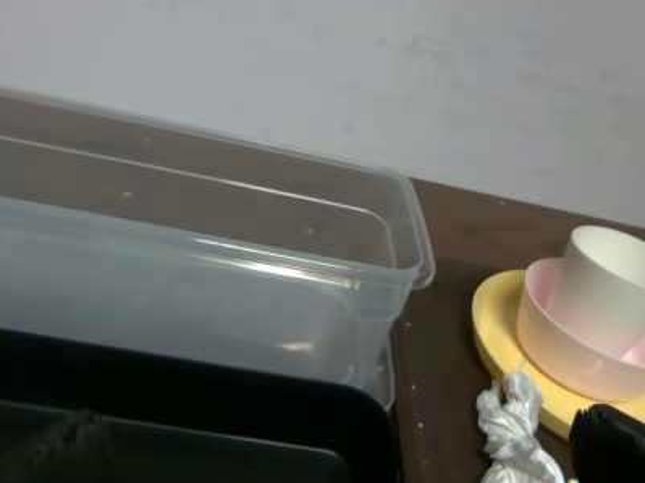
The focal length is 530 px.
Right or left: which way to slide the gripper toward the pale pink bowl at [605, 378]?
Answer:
Right.
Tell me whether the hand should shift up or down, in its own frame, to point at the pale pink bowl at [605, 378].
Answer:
Down.
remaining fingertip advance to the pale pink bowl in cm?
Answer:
19.6 cm.
